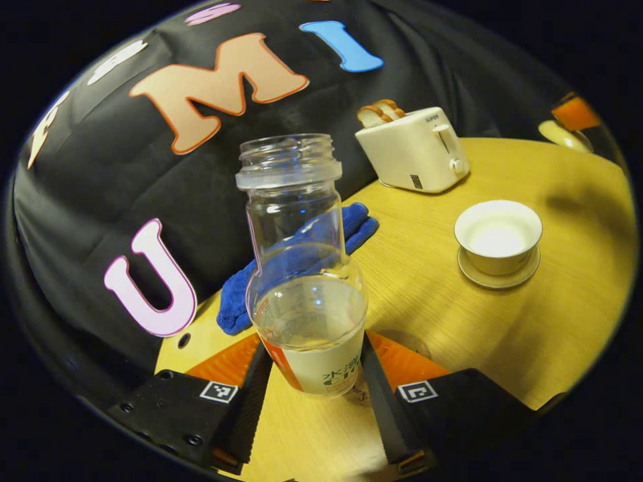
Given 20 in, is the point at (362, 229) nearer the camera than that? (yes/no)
yes

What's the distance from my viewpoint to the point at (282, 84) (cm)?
35.7 cm

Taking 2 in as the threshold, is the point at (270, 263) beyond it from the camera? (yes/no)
yes

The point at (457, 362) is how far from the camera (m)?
0.115 m

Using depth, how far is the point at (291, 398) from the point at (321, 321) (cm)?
16.6 cm

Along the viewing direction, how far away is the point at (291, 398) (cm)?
16.2 cm

